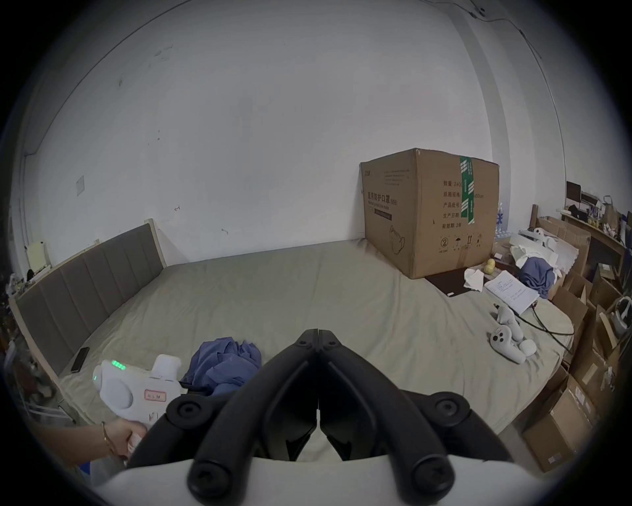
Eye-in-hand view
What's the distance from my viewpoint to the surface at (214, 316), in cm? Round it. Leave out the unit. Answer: 57
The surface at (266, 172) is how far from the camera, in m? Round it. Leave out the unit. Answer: 1.04
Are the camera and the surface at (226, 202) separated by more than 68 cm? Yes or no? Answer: Yes.
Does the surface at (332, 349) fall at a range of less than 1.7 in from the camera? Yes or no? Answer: No.
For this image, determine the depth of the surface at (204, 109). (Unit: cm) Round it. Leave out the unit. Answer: 83
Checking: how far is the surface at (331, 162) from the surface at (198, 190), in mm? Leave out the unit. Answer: 866
